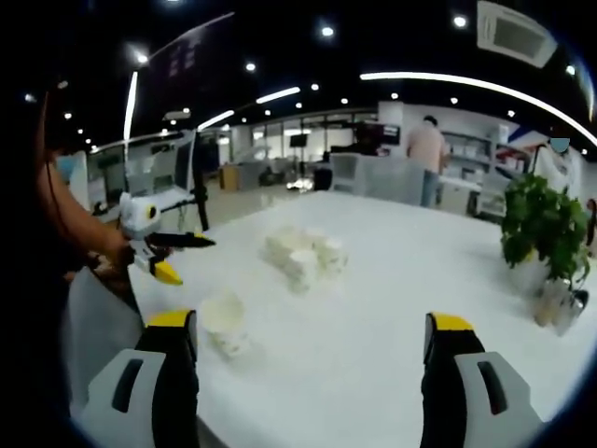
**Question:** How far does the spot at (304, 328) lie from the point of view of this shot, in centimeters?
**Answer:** 30.1 cm.

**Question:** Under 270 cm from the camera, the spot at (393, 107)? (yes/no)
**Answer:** No.

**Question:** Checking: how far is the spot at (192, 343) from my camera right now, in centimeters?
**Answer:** 7.5 cm.

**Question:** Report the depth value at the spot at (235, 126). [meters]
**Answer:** 5.221 m.

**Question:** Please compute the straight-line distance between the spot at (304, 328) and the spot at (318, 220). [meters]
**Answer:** 0.523 m.

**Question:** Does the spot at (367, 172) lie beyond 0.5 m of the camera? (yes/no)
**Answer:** Yes.

